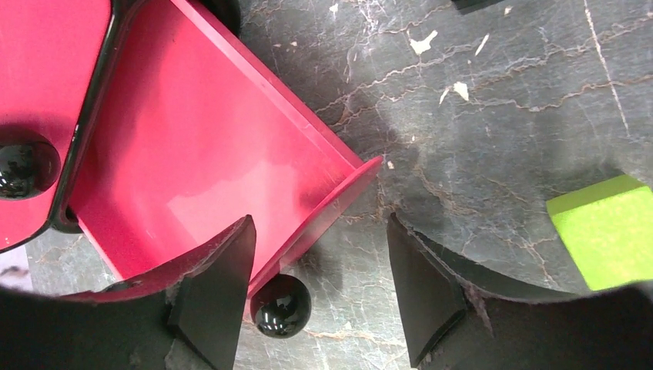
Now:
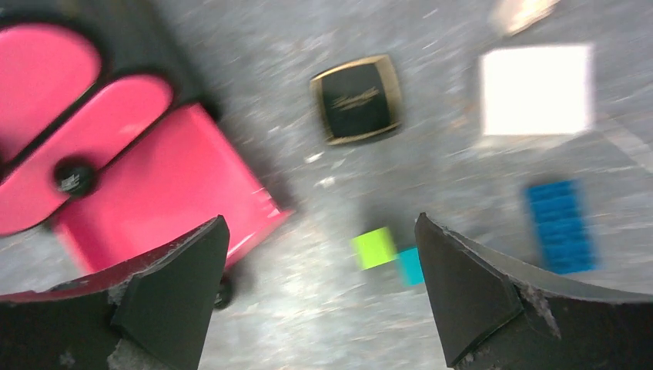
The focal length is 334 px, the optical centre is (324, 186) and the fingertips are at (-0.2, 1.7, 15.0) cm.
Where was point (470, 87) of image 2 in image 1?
out of view
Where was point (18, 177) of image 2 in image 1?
out of view
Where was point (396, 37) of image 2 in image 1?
out of view
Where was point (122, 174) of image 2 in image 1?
[136, 127]
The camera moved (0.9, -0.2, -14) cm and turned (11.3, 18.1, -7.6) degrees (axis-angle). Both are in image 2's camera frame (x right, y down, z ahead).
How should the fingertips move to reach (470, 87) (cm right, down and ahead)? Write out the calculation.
Same point in image 1: out of view, so can't triangulate
Estimated depth ≈ 26.4 cm
Right of the camera = (x − centre x) × depth / focal length = (470 − 324) × 26.4 / 334 = 11.5 cm
Down from the camera = (y − centre y) × depth / focal length = (87 − 186) × 26.4 / 334 = -7.8 cm
From the fingertips = (right, down, depth) − fingertips = (11.5, -7.8, 26.4) − (-0.2, 1.7, 15.0) = (11.7, -9.5, 11.4) cm
Is that point where the fingertips would close? no
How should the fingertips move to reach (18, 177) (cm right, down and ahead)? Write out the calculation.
Same point in image 1: out of view, so can't triangulate
Estimated depth ≈ 21.9 cm
Right of the camera ≈ -20.3 cm
Down from the camera ≈ -0.6 cm
From the fingertips = (right, down, depth) − fingertips = (-20.3, -0.6, 21.9) − (-0.2, 1.7, 15.0) = (-20.1, -2.3, 6.9) cm
Is that point where the fingertips would close? no
